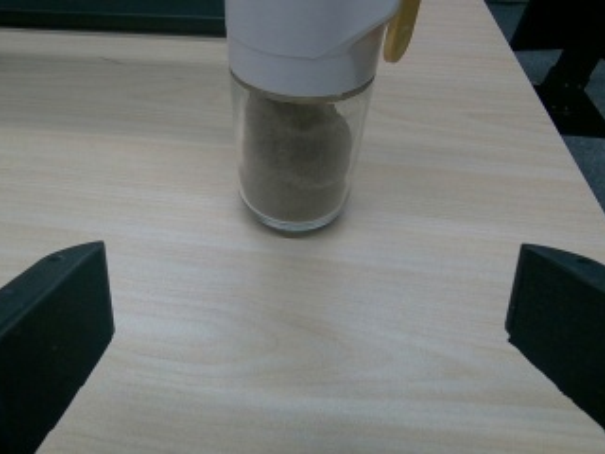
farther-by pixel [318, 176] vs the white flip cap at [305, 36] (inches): 1.7
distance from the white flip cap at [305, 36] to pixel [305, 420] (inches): 4.9
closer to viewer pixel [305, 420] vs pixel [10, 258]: pixel [305, 420]
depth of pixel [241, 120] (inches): 6.3
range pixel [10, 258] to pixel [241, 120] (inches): 4.8
